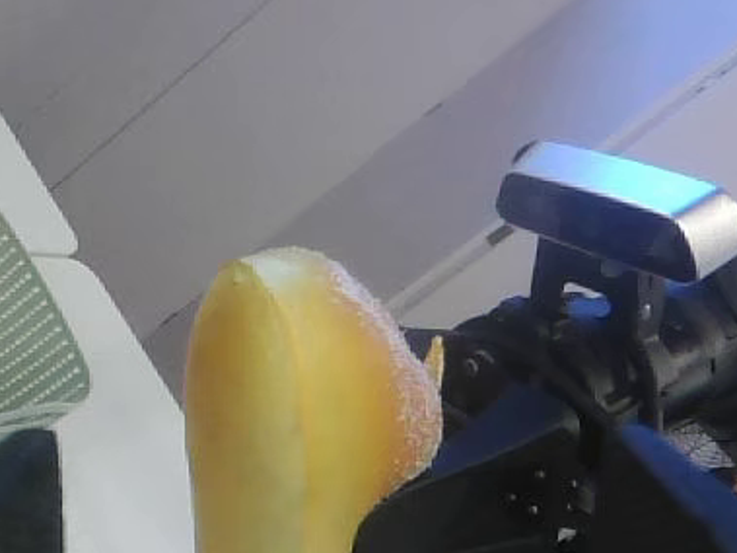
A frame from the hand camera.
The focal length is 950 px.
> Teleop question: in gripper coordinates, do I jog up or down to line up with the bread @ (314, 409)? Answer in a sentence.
In the gripper's own frame, the vertical direction toward the bread @ (314, 409) is down.
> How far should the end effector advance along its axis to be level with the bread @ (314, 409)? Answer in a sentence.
The forward distance from the fingertips along the tool axis to the bread @ (314, 409) is 0.118 m.
